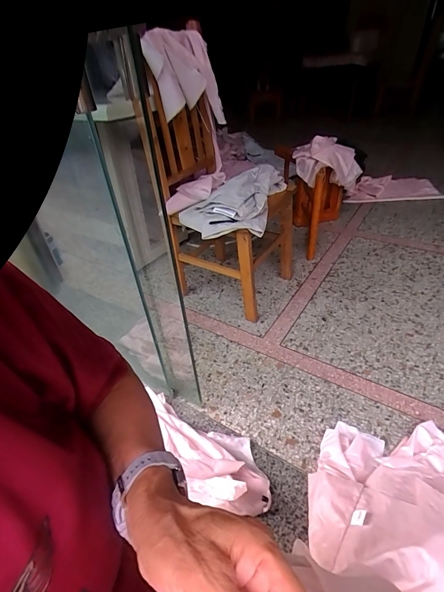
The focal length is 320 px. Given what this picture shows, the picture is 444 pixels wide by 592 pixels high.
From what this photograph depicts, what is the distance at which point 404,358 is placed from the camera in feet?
3.407

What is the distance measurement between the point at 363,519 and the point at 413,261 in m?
1.114

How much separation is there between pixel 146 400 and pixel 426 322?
1.133m

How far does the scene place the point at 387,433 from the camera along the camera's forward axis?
86.2 centimetres

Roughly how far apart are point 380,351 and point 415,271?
0.493 m

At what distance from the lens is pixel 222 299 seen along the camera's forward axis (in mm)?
1340

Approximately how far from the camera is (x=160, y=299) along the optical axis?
1355 mm

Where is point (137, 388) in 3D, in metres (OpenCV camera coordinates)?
(-0.095, 0.103, 0.360)

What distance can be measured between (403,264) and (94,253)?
56.75 inches

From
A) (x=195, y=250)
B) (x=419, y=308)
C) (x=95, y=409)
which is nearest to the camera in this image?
(x=95, y=409)

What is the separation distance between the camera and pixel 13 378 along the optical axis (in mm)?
235

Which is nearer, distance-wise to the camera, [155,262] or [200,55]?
[200,55]

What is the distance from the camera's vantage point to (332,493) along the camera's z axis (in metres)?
0.696

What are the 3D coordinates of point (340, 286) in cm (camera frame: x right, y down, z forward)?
(49.5, -3.8, 133.6)

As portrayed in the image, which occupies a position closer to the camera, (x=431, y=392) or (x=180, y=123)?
(x=431, y=392)

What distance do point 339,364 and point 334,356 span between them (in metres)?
0.034

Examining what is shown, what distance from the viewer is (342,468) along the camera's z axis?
77.2 centimetres

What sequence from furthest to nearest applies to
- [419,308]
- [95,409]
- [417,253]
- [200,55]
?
[417,253], [419,308], [200,55], [95,409]

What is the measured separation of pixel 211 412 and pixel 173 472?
715 millimetres

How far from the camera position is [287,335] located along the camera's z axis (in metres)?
1.160

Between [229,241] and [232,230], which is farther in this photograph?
[229,241]

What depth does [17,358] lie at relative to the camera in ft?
0.777

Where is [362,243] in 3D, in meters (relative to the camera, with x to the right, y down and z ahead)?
(0.674, -0.252, 1.544)
